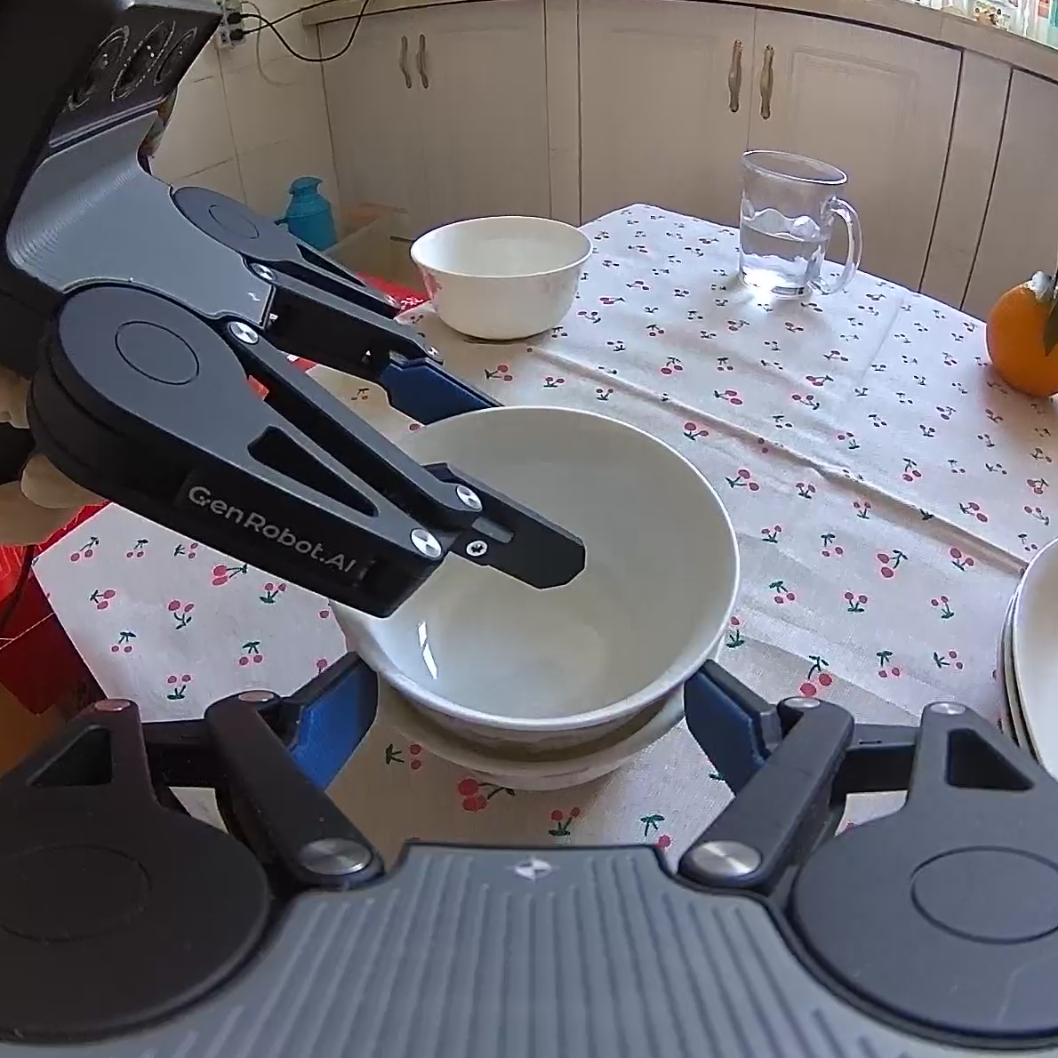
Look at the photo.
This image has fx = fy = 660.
<question>open gripper how much for the white bowl at (517, 257)?
1. 9.0 centimetres
2. 4.7 centimetres</question>
<answer>1.</answer>
<question>quick check: the white bowl at (517, 257) or the cherry-print cloth at (888, 485) closer to cam?
1. the cherry-print cloth
2. the white bowl</question>
<answer>1.</answer>
